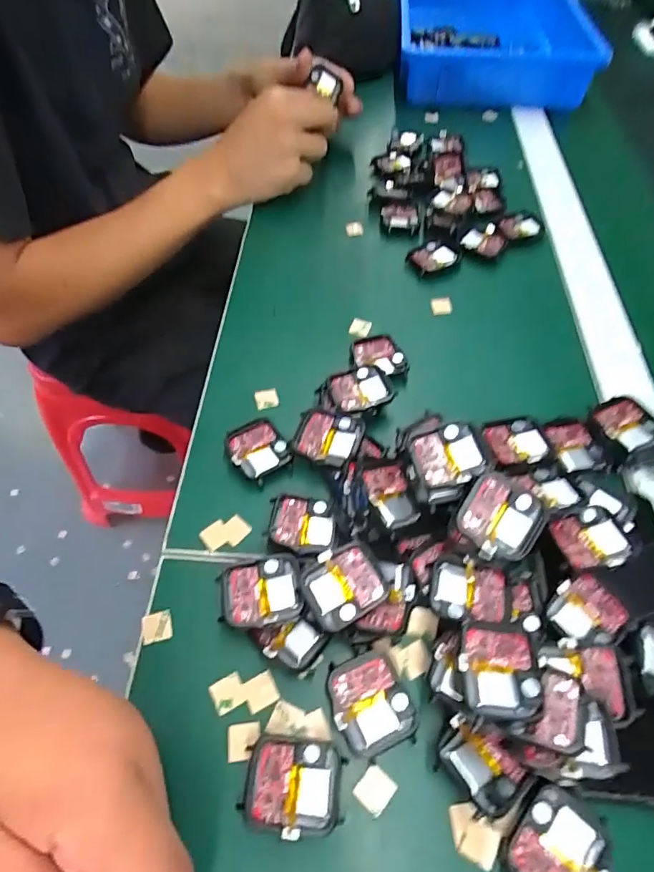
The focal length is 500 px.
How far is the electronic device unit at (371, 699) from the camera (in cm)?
25.4
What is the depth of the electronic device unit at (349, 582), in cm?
27.0
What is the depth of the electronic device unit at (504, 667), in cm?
23.6
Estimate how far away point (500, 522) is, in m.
0.27
